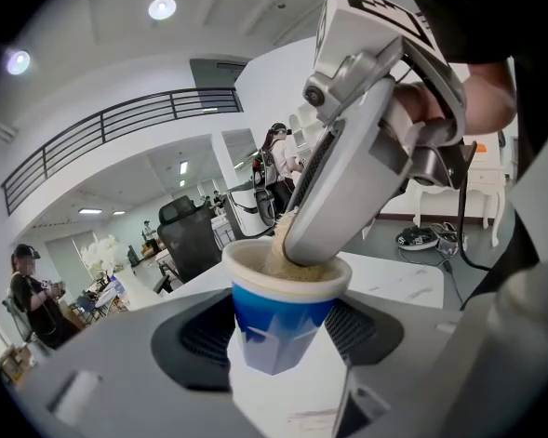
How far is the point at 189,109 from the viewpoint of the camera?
227.8cm

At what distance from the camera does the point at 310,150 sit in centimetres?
194.5

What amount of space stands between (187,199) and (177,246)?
425 mm

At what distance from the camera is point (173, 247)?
3.505 feet

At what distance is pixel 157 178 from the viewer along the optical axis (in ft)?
11.66

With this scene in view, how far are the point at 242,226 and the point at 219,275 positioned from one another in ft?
5.91

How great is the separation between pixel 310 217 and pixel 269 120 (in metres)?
3.07

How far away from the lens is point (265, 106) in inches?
92.13

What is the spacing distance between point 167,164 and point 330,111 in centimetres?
444.8

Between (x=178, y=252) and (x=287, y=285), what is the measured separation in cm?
135.8

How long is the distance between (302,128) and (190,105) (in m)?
2.53

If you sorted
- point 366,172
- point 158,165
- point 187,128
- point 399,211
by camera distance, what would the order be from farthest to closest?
point 158,165 → point 187,128 → point 399,211 → point 366,172

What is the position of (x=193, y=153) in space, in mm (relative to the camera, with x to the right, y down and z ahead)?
(-2226, -1816, 3419)

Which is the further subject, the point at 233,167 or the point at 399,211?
the point at 233,167

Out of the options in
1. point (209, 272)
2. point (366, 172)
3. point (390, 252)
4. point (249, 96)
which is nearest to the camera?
point (366, 172)

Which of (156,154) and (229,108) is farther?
(229,108)

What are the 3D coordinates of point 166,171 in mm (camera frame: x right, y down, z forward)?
(-3246, -1436, 3528)

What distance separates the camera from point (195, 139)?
2.46m

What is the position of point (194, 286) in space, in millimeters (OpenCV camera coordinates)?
(-301, 257, 462)

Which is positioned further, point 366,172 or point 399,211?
point 399,211

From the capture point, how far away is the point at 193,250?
1.12 m

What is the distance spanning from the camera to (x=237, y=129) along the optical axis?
9.314 ft

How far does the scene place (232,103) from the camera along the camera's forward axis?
9.357ft
